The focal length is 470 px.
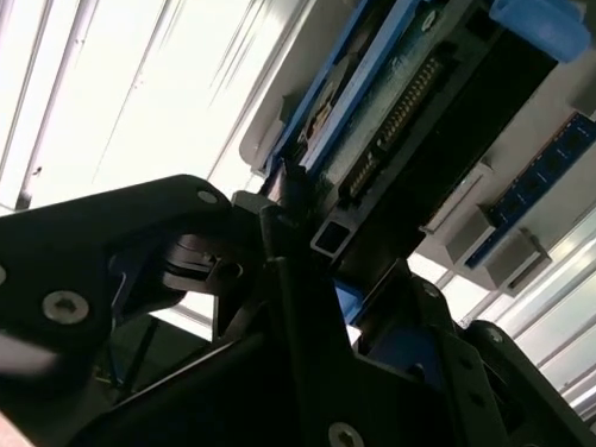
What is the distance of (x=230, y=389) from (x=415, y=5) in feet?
0.365

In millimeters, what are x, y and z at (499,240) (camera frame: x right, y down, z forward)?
(121, 10, 282)

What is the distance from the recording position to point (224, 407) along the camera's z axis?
68 mm

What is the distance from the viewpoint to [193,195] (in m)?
0.106

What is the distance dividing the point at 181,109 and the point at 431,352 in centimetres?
23.2

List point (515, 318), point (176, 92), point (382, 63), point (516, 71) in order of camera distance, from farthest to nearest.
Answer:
point (515, 318)
point (176, 92)
point (382, 63)
point (516, 71)

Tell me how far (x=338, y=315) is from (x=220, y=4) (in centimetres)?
21.9

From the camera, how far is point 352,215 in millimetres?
122

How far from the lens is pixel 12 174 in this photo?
1.019 feet

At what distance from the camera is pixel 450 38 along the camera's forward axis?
104mm

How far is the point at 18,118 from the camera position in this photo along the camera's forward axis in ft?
0.956

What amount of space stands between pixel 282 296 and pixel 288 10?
8.33 inches

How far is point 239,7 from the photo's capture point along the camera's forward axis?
255 millimetres

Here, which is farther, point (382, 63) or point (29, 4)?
point (29, 4)

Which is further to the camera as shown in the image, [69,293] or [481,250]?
[481,250]

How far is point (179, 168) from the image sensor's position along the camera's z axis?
0.304m

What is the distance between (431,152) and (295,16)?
17.4 centimetres

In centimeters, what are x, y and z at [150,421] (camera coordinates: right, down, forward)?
(-2.0, 2.6, 6.2)

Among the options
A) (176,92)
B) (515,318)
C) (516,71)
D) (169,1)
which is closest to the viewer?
(516,71)

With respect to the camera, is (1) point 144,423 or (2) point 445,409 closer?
(1) point 144,423

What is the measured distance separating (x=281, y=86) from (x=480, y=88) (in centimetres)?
17.7

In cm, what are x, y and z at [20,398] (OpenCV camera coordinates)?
(-3.8, 2.4, 6.3)

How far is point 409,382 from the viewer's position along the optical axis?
0.089 m
